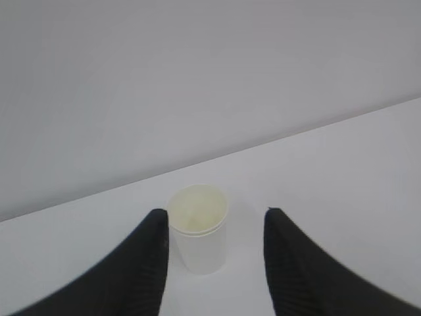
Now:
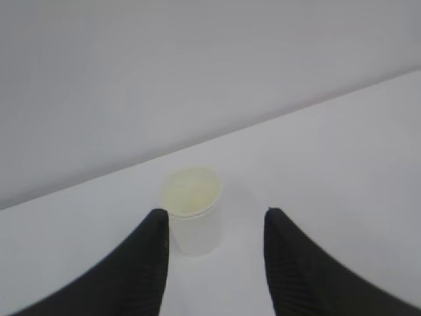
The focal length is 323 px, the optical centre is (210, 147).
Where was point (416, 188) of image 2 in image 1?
[416, 216]
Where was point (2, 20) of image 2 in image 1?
[29, 42]
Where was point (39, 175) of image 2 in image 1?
[51, 187]
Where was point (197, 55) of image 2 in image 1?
[208, 79]
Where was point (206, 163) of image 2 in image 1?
[212, 182]
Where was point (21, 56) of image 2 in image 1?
[44, 75]
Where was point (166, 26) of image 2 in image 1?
[180, 51]
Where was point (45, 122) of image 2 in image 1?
[61, 137]
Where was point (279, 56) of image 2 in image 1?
[287, 81]
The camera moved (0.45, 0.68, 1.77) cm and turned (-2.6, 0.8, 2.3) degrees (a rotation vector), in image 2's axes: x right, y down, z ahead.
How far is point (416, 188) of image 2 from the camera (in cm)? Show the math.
Same point in image 1: (416, 216)
Lens distortion: small
Corrected for the turn = (416, 216) rotated by (2.6, -0.8, -2.3) degrees = (410, 192)
Parallax in x = 410 - 416 = -6 px, too small to triangulate
Depth by eye ≈ 41.0 cm
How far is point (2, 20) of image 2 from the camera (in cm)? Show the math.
Same point in image 1: (29, 42)
Lens distortion: small
Corrected for the turn = (29, 42) rotated by (2.6, -0.8, -2.3) degrees = (16, 32)
Parallax in x = 16 - 2 = 14 px
Pixels from centre = 16 - 210 = -194 px
Depth = (focal length × move right - pixels from centre × move ahead) / parallax = (323 × 0.45 - (-194) × 1.77) / 14 = (145.35 - (-343.38)) / 14 = 488.73 / 14 = 34.9 cm
